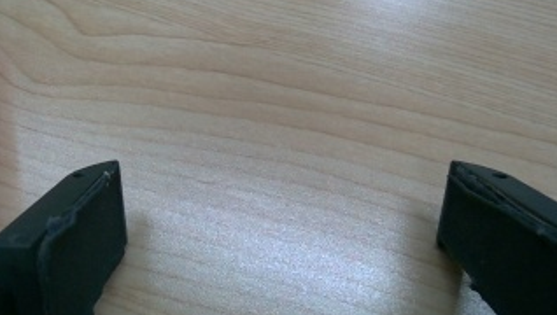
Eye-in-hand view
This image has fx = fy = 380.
how much further is the spot at pixel (556, 93) than the spot at pixel (226, 256) from the cam
Use inches. Tell me briefly.
Answer: Roughly 1.3 inches.
How far is the spot at pixel (519, 137) from me, looking through this camera, in inches? Tell me briefly.
Answer: I'd estimate 4.9 inches.
Taking the spot at pixel (165, 233) as the closer one, how much farther is the spot at pixel (412, 42), in inches? Tell me briefly.
Answer: The spot at pixel (412, 42) is 1.5 inches farther back.
For the log: distance between the spot at pixel (519, 137) and the spot at pixel (165, 233), in inches? Tell me briefly.
Answer: My estimate is 4.4 inches.
